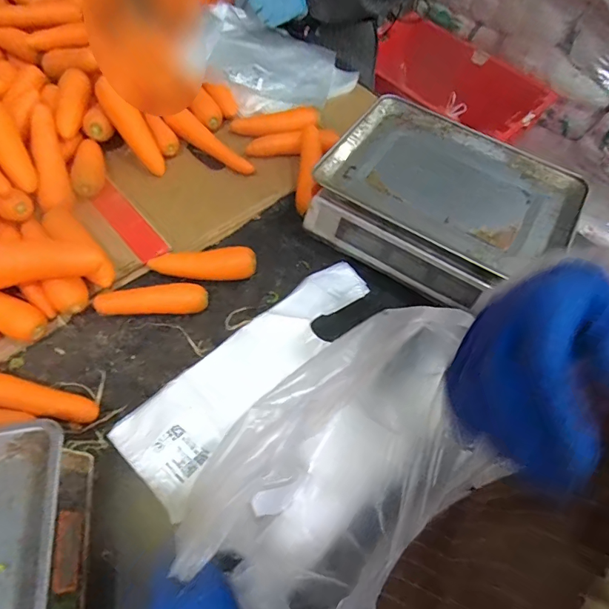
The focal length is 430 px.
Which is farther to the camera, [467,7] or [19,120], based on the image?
[467,7]

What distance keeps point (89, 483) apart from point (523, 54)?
144.6cm

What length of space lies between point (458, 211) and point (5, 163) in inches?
22.83

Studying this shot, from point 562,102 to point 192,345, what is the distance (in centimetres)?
126.6

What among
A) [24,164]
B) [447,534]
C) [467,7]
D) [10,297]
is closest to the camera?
[447,534]

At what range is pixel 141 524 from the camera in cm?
43.8

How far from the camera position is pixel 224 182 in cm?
67.5

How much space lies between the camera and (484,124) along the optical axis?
1.425 meters

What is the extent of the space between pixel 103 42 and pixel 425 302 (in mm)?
719

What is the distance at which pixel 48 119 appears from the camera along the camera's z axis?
57.8 cm

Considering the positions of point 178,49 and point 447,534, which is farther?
point 178,49

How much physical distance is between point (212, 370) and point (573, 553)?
399mm

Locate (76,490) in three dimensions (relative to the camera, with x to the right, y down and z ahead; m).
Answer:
(-0.215, 0.176, 0.403)

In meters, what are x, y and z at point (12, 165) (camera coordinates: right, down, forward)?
(-0.367, -0.175, 0.535)

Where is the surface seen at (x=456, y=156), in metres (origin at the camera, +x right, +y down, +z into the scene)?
(0.219, -0.213, 0.613)

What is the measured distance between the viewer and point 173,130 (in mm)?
665

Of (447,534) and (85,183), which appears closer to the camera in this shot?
(447,534)

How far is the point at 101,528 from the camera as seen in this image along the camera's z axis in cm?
43.0

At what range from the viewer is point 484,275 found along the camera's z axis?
527 millimetres

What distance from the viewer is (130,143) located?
0.625m

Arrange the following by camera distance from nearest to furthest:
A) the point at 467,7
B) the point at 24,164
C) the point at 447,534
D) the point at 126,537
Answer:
the point at 447,534, the point at 126,537, the point at 24,164, the point at 467,7

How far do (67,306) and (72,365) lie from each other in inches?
2.76

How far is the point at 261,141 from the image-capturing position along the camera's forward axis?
0.691m
